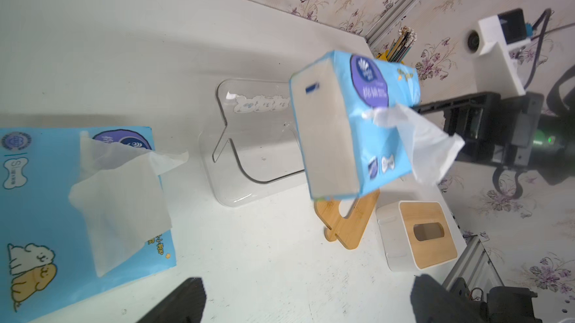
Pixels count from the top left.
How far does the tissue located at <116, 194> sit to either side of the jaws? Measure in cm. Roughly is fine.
14cm left
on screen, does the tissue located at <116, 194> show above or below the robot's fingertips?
above
